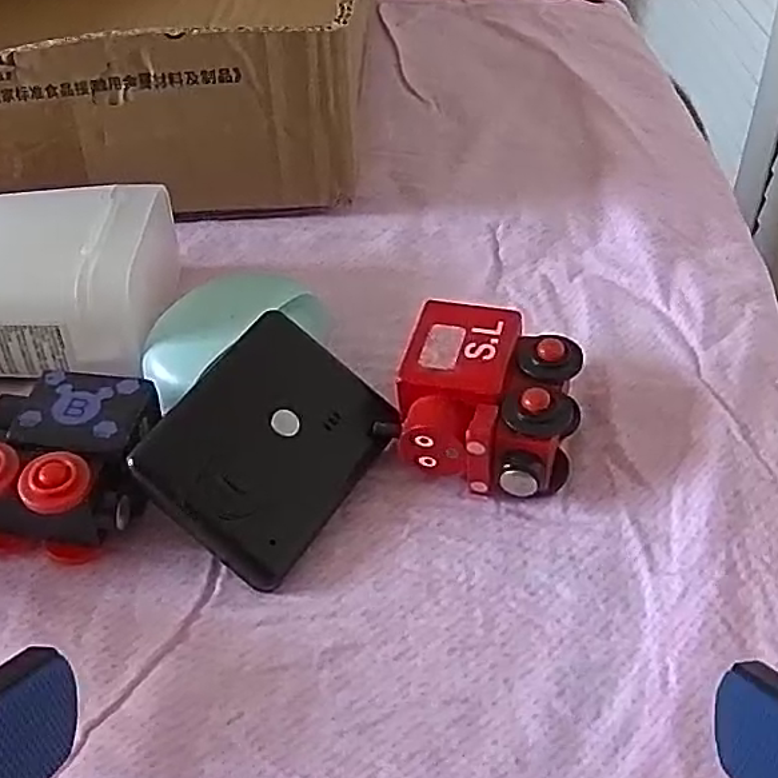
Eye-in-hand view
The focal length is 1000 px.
To carry something from the white bottle at (14, 286) over to the red toy train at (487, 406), which direction in the camera image does the arm travel, right or left?
Options: right | left
=> right
To crop away whatever lies beyond the red toy train, on the side opposite the white bottle at (14, 286), which edge of the image would you trim, left or right?
Options: right | left
=> right
Reading the photo right to left like a line of Arabic text, do you come to the cardboard box at (102, 63) before or after the photo's centre?
Options: before | after
=> after
Turn the image upside down: which of the white bottle at (14, 286) or the red toy train would now appear lower?
Options: the red toy train | the white bottle
=> the white bottle
